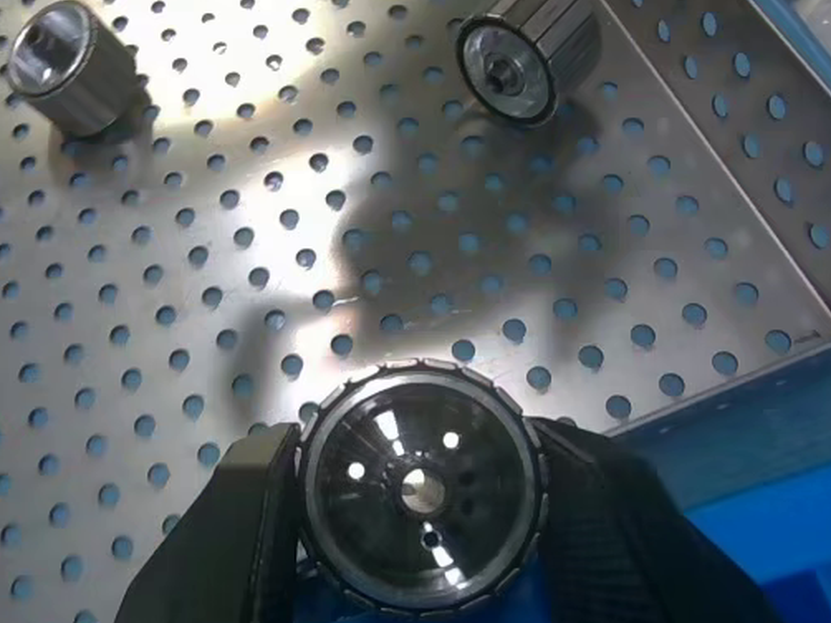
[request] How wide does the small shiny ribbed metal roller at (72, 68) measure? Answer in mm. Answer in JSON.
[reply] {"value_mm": 38}
